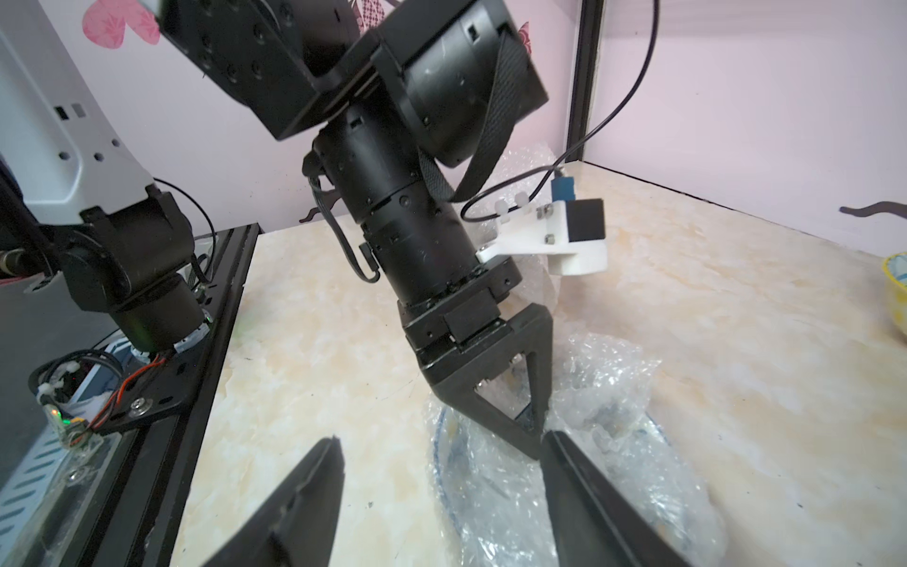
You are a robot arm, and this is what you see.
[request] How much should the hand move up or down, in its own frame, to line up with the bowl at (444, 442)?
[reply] Down: 2.6 inches.
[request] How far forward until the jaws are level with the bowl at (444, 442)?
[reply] About 2.2 inches.
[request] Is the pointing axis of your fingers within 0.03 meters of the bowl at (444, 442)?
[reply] No.
